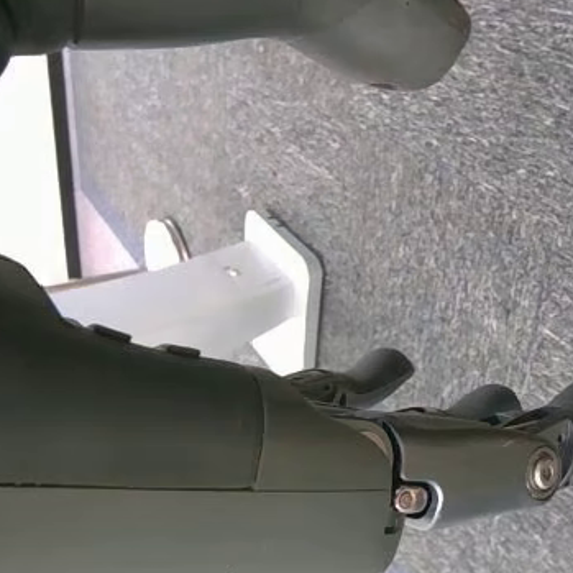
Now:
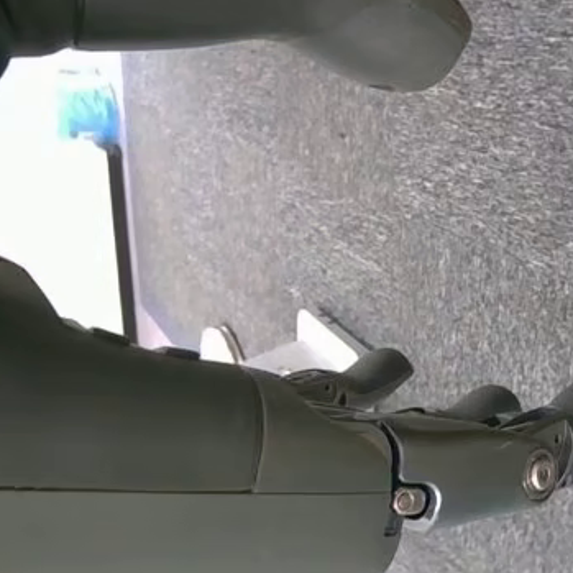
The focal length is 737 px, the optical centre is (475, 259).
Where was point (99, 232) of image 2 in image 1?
[38, 110]
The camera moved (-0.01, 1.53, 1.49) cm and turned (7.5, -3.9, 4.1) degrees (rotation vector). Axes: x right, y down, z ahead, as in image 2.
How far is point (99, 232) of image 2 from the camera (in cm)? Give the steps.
Same point in image 1: (38, 110)
Lens distortion: small
Without the rotation = (38, 110) rotated by (-7.5, 3.9, -4.1) degrees = (103, 240)
Parallax in y = 240 - 232 = 8 px, too small to triangulate
Depth by eye ~ 164.4 cm
